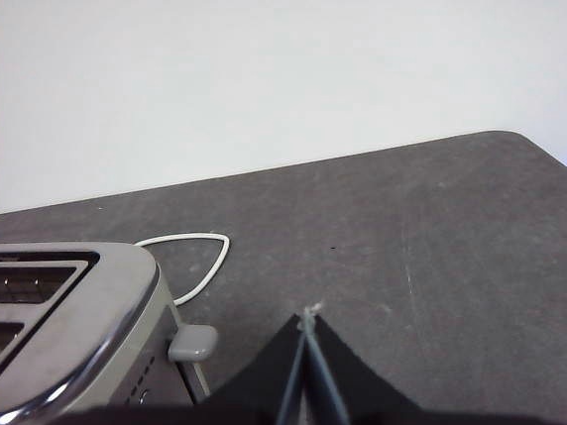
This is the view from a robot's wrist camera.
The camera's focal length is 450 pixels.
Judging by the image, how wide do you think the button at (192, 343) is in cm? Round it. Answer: Around 3 centimeters.
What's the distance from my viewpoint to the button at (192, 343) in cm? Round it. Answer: Around 30 centimeters.
